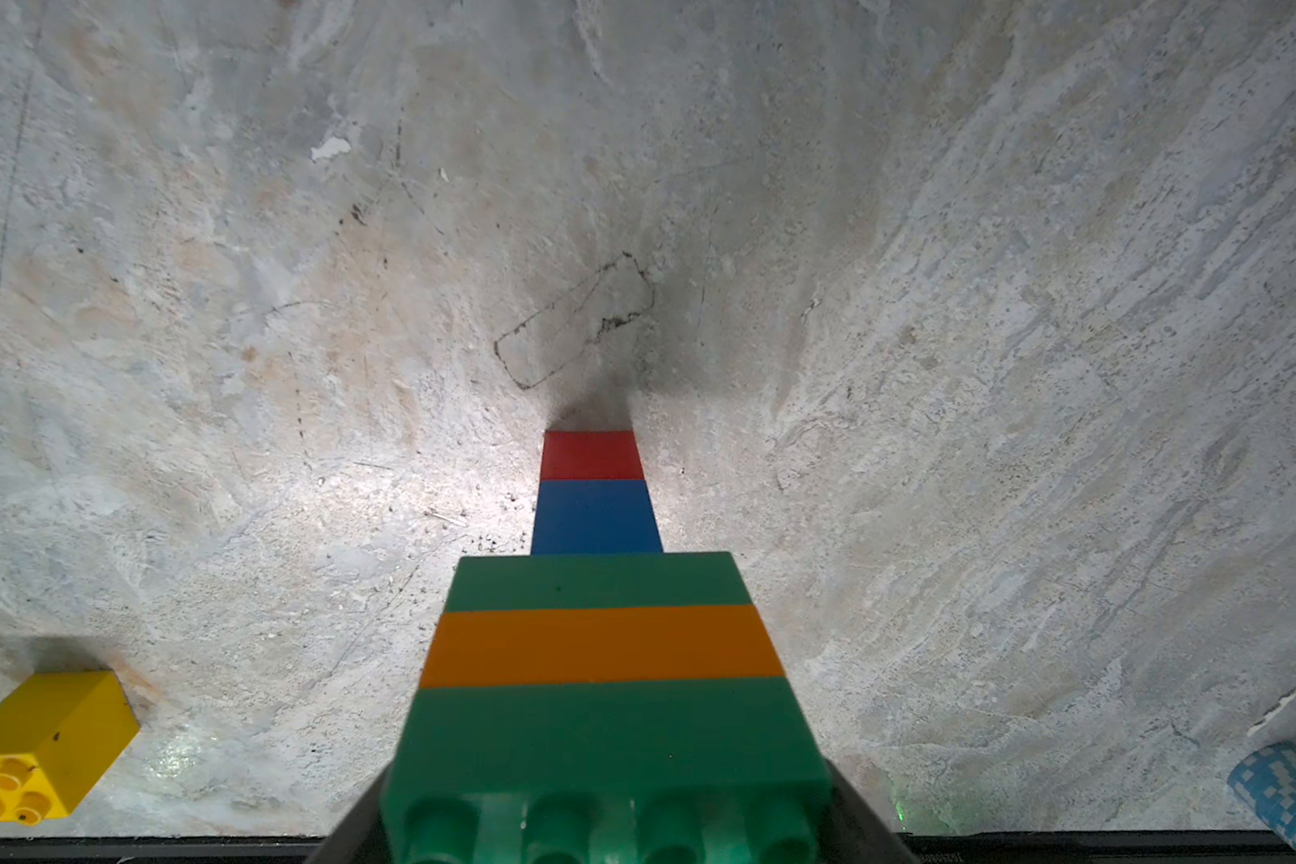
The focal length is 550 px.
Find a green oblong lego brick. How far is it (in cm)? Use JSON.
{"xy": [549, 582], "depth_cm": 11.3}
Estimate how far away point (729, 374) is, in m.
0.192
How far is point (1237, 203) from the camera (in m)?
0.179
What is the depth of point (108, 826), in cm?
26.0
